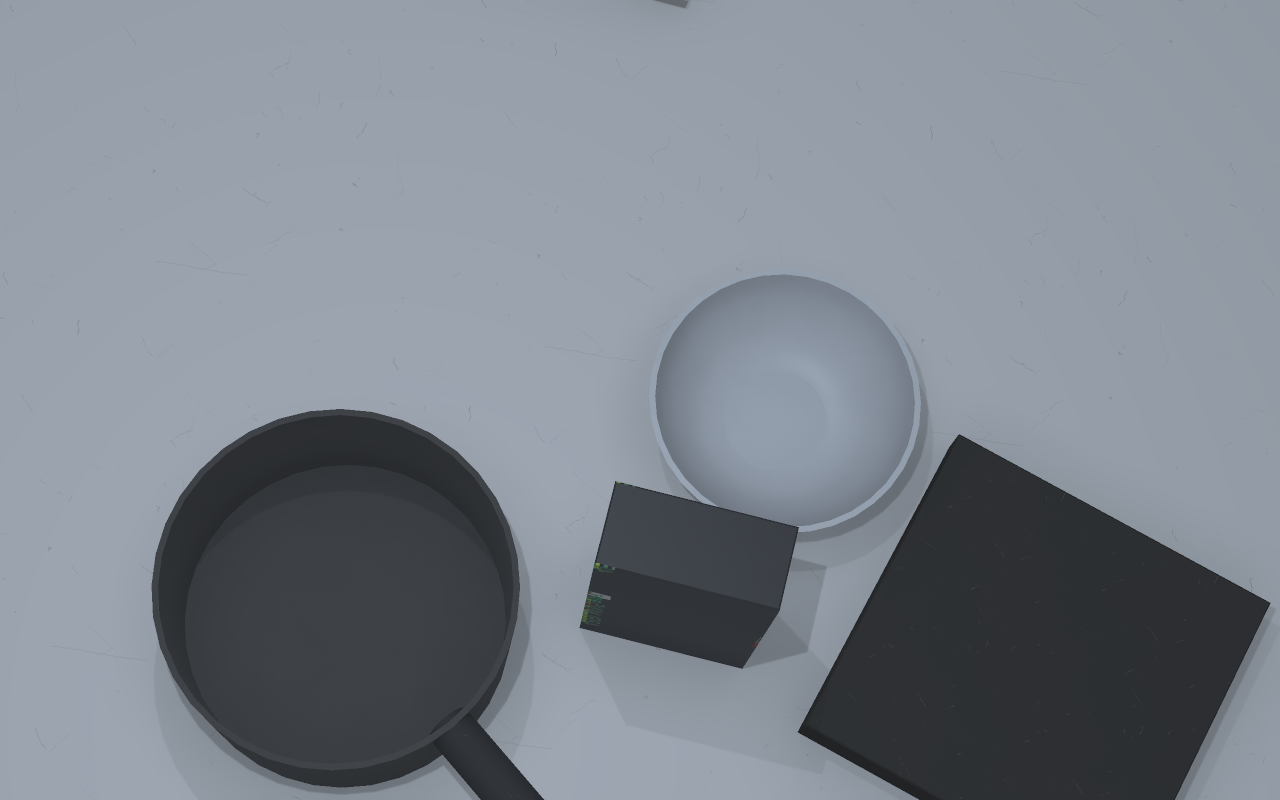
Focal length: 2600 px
1. For this image, determine the depth of the bowl near (785, 398). Reply in plain English.
That's 1.34 meters.
2. How far apart, point to point, are pixel (879, 292) and the bowl near (785, 398)? Reply in plain English.
About 0.08 meters.
3. Camera-to-pot near (342, 602) range? Reply in plain English.
The camera is 1.29 meters from the pot near (342, 602).
4. distance the box near (687, 575) and the pot near (342, 602)
Reply in plain English.
roughly 0.23 meters
5. Camera-to-box near (687, 575) range? Reply in plain English.
1.14 meters, roughly.
6. Quick one: depth of pixel (418, 532)? Reply in plain English.
Pixel (418, 532) sits about 1.31 meters away.
